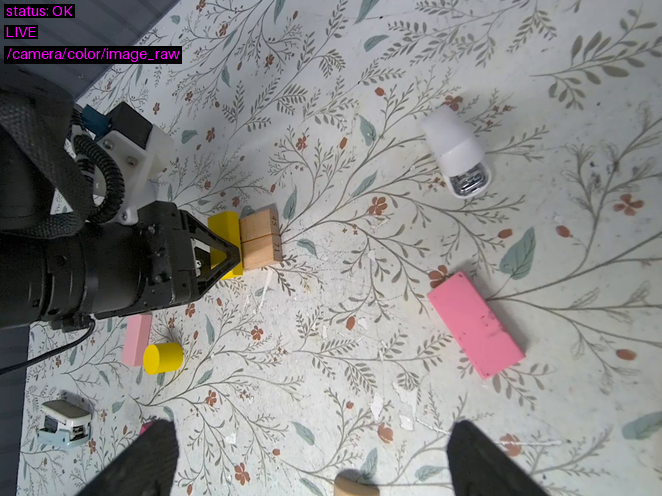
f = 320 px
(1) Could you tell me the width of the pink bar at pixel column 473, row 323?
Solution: 2.8 centimeters
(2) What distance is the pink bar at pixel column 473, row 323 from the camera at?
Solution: 20.5 centimeters
